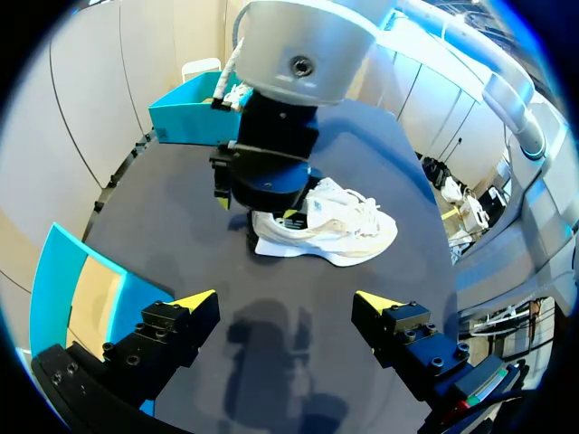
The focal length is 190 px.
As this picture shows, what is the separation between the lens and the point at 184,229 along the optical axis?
34.7 centimetres

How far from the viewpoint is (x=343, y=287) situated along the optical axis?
1.062 feet

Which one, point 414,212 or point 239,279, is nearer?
point 239,279

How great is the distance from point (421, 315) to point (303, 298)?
0.262 metres

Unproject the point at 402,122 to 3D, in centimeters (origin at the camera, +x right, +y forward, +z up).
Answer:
(135.7, 174.1, 117.3)

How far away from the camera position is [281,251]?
0.331 metres

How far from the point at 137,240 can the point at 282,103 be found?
39.0 cm

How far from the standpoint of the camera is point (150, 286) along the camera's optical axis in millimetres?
267

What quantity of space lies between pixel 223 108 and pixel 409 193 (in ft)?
1.786

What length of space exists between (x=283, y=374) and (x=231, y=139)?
0.544 meters

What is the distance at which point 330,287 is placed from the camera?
0.322 m

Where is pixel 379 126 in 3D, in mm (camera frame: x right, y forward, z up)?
(412, 708, 428)

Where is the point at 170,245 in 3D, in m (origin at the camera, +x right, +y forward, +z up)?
(-0.230, 0.325, -0.047)

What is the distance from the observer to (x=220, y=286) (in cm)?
30.0

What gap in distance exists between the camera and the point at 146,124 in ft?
5.078

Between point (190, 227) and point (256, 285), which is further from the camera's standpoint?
point (190, 227)

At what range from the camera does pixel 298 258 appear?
34.6 centimetres

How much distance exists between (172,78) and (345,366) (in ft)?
9.503

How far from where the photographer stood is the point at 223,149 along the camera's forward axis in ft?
0.674

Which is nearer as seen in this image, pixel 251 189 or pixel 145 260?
pixel 251 189

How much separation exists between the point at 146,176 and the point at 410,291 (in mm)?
709

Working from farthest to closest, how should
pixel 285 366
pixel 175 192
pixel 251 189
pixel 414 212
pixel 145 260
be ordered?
pixel 414 212 > pixel 175 192 > pixel 145 260 > pixel 285 366 > pixel 251 189

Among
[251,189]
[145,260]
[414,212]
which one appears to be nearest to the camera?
[251,189]
